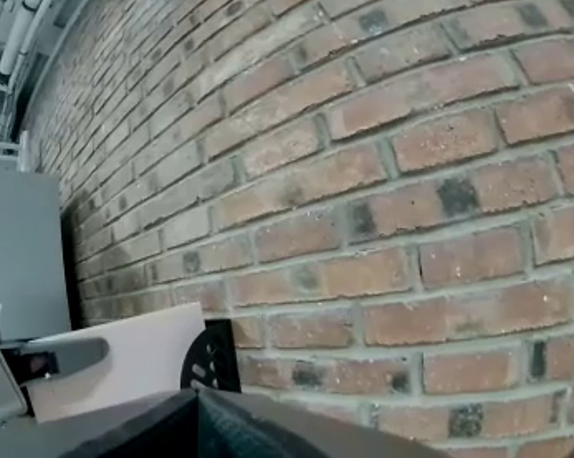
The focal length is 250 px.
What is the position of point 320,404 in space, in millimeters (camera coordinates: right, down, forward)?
(55, 215, 281)

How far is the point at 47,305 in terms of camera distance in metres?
0.40

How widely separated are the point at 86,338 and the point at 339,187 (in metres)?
0.31

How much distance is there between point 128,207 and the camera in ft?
1.52

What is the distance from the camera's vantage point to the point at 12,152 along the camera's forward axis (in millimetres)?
725

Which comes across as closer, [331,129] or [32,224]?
[331,129]

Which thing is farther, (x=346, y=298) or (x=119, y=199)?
(x=119, y=199)

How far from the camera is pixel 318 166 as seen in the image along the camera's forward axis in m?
0.31

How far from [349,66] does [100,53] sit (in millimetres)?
801

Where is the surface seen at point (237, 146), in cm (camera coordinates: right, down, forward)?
(-6.7, -12.2, 36.0)

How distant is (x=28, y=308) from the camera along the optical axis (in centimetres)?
35.9

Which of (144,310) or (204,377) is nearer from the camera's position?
(204,377)

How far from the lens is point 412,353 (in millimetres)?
253

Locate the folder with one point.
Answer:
(116,353)

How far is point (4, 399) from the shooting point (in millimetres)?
75

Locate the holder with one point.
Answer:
(214, 353)

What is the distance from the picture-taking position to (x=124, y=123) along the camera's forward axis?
0.49 metres

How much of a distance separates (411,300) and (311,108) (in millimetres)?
247

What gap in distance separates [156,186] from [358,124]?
1.144 ft
